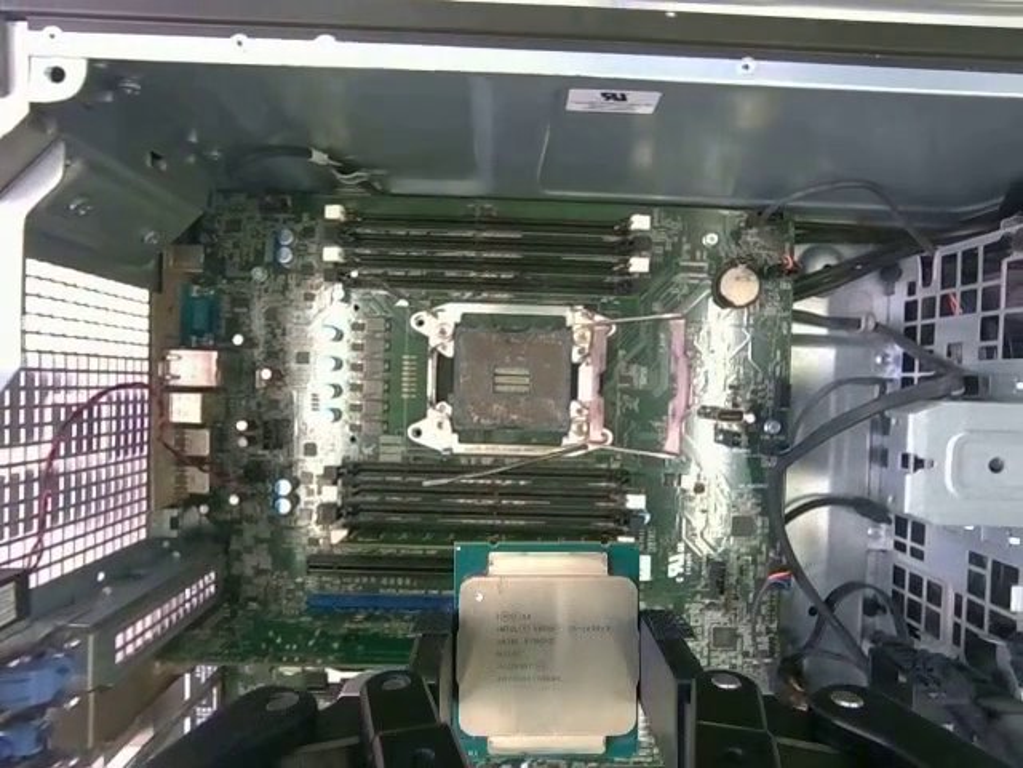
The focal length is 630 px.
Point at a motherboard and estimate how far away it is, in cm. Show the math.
Pixel: (449, 372)
Edges: (172, 427), (784, 438)
Apparent size = √((784 - 172)² + (438 - 427)²) = 612 px
Physical size ≈ 30.5 cm
Distance = focal length · physical size / apparent size = 630 · 30.5 / 612 = 31.4 cm
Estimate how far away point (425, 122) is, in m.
0.23
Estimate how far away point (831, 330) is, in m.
0.34
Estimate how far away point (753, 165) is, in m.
0.27
